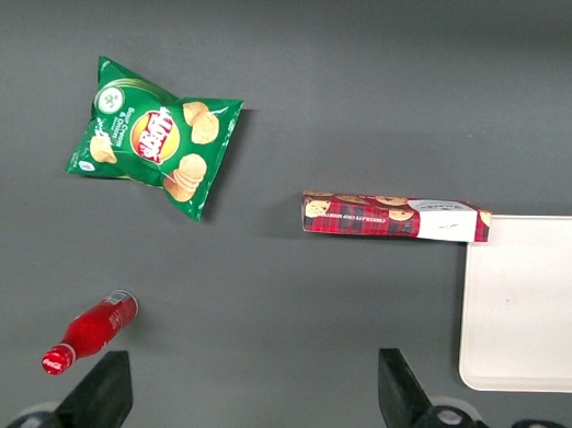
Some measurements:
[request] Roughly how far is the spot at x=537, y=82 from the spot at x=512, y=336 in the actual scene, in meters? Number only.
[reply] 0.367
[request] Estimate the camera's range to the spot at x=425, y=22. [meters] Number only.
[reply] 0.586
[request] distance camera the spot at x=368, y=53
[meters] Number only.
[reply] 0.591
